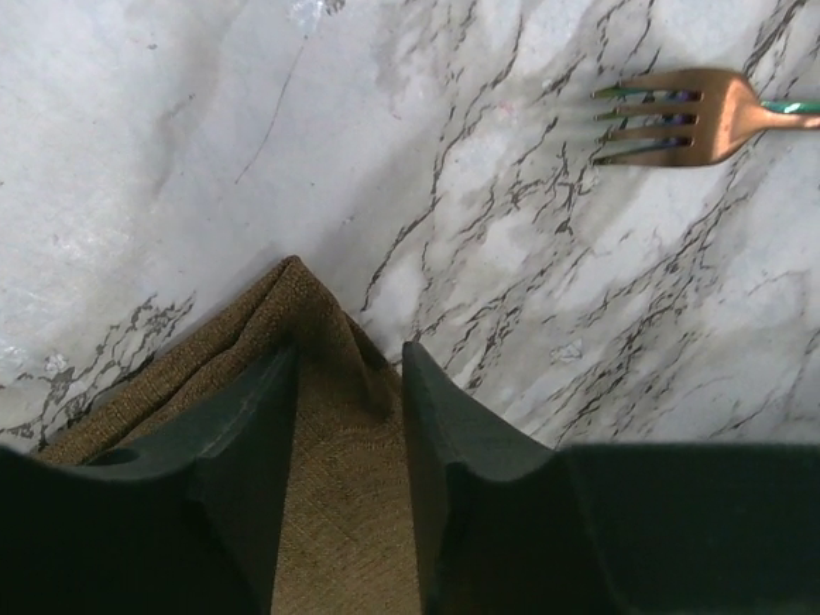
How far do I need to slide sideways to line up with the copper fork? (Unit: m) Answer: 0.100 m to the right
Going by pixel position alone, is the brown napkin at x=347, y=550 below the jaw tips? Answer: yes
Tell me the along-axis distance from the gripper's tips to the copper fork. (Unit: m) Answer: 0.052 m
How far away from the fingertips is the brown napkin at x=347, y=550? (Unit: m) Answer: 0.076 m
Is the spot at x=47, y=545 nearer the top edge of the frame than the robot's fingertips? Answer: no
